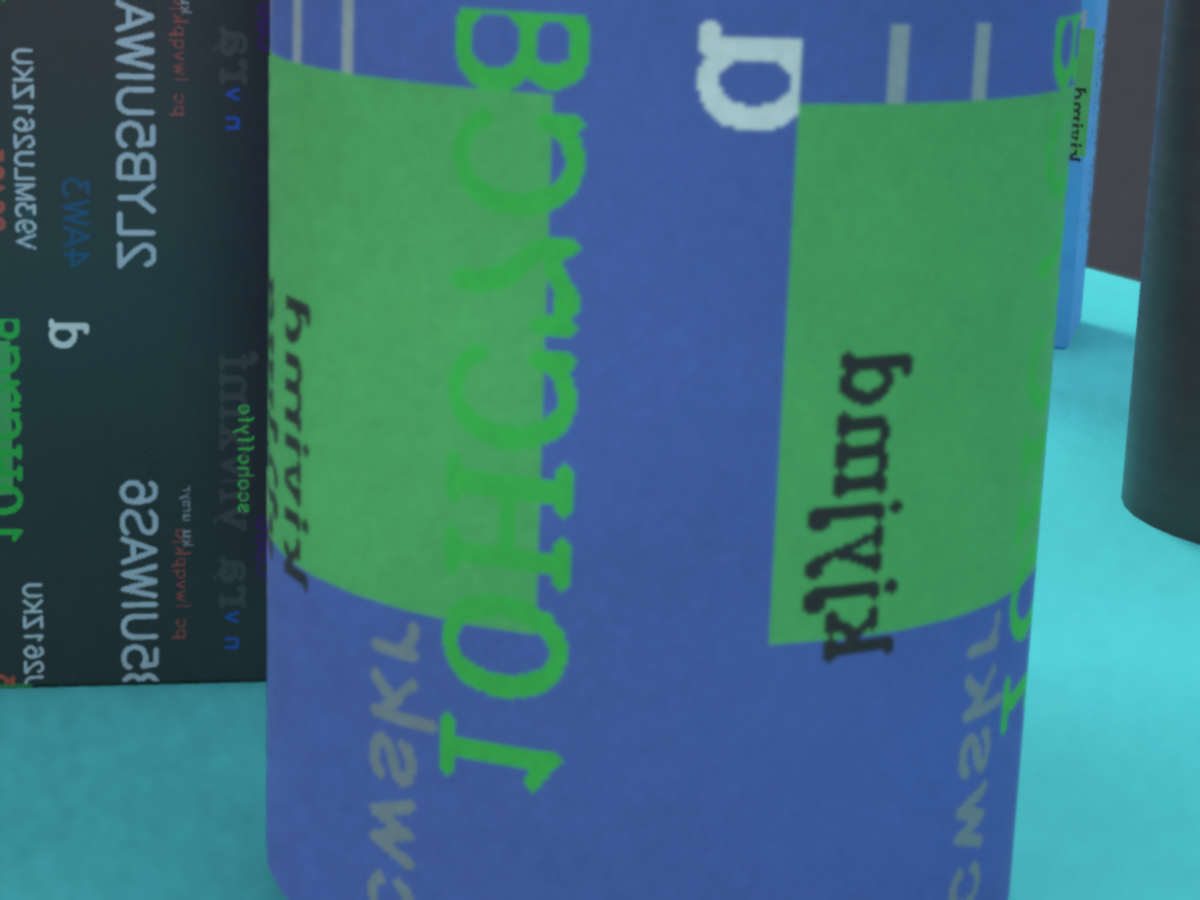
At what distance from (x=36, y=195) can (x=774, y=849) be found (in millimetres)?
128

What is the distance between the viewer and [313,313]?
0.216 m

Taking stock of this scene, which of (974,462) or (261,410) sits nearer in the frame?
(974,462)

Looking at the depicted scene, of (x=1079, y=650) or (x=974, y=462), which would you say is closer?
(x=974, y=462)

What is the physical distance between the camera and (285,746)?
0.757ft

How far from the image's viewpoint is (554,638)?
0.680 feet

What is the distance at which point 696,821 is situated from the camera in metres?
0.210

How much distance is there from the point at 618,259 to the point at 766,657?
36 mm

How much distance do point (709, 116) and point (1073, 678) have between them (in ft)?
0.487

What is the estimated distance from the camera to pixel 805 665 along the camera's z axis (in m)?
0.209

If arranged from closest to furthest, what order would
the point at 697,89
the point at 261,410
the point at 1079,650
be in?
the point at 697,89, the point at 261,410, the point at 1079,650

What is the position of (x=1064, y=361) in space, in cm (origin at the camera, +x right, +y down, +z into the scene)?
(9.7, -1.8, 52.2)

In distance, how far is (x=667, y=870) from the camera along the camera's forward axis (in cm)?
21.1

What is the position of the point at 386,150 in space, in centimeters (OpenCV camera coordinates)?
(-1.8, -2.5, 20.5)

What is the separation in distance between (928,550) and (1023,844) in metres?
0.068

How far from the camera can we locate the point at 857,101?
0.198 meters

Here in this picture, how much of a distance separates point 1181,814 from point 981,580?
0.074 m

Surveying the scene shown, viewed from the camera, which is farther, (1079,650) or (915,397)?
(1079,650)

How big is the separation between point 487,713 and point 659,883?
0.067 ft

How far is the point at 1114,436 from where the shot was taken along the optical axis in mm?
457

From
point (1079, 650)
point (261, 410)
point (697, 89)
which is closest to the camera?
point (697, 89)

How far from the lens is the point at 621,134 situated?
0.645ft

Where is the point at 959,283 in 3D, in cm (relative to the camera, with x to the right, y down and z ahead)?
(3.0, -1.4, 20.8)
